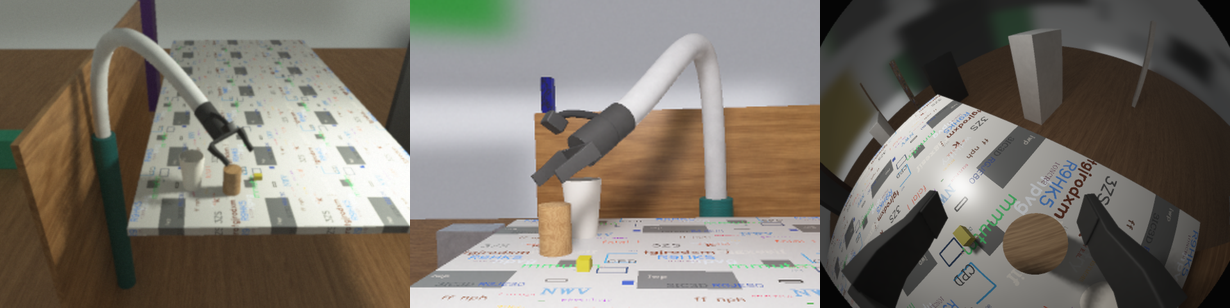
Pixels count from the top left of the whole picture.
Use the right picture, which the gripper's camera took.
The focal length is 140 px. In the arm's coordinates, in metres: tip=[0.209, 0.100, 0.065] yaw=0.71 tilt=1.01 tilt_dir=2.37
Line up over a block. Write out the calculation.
Block: at (964, 236)
Spot straight below the gripper: (1020, 222)
Error right in the picture ≈ -0.092 m
Error up in the picture ≈ -0.015 m
Picture right, in the arm's axes = (cos(yaw), sin(yaw)) = (cos(0.71), sin(0.71)) = (0.758, 0.652)
Picture up, in the arm's axes = (-sin(yaw), cos(yaw)) = (-0.652, 0.758)
Move = error right × picture right + error up × picture up = -0.092 × (0.758, 0.652) + (-0.015) × (-0.652, 0.758) = (-0.060, -0.071) m
New position = tip + move = (0.209, 0.100) + (-0.060, -0.071) = (0.149, 0.029) m
Distance to move = √((-0.060)² + (-0.071)²) = 0.093 m
Lined up already (within 0.02 m)? 0.093 ≥ 0.02, so no
